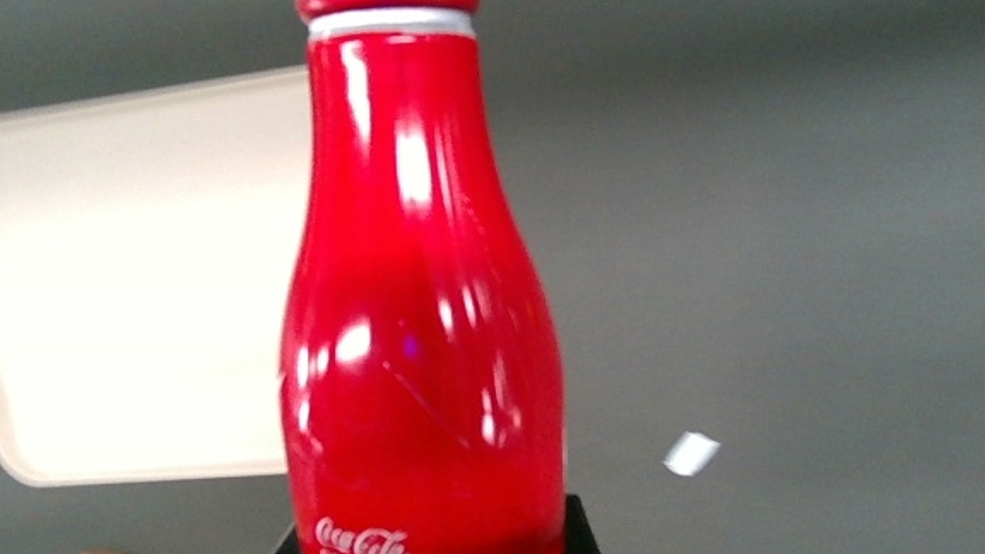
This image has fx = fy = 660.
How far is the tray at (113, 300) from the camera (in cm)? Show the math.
Actual size ≈ 27.4 cm
Edges: (114, 96), (136, 480)
Size in pixels = √((136 − 114)² + (480 − 96)²) = 385 px
Distance = focal length × actual size / size in pixels = 660 × 27.4 / 385 = 47.0 cm
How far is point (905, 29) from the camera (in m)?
0.37
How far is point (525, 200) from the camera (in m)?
0.41
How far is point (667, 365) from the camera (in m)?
0.42
